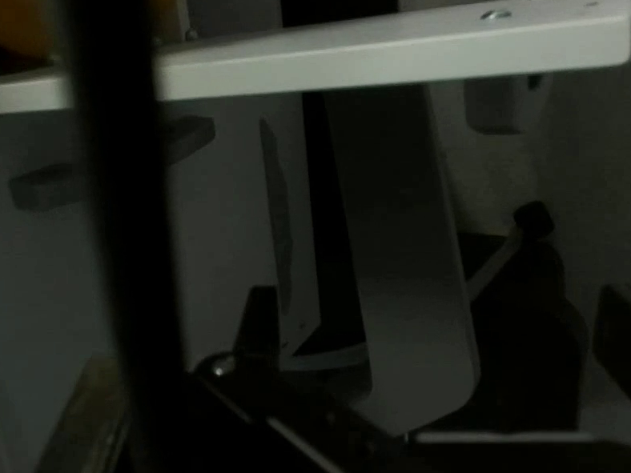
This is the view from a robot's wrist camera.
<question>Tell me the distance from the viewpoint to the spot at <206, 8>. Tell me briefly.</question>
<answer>402 millimeters.</answer>
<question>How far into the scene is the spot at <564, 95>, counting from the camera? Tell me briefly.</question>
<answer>Estimated at 868 millimeters.</answer>
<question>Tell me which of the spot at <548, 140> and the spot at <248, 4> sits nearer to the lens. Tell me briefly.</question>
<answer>The spot at <248, 4> is closer.</answer>
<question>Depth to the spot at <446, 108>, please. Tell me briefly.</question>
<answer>About 962 millimeters.</answer>
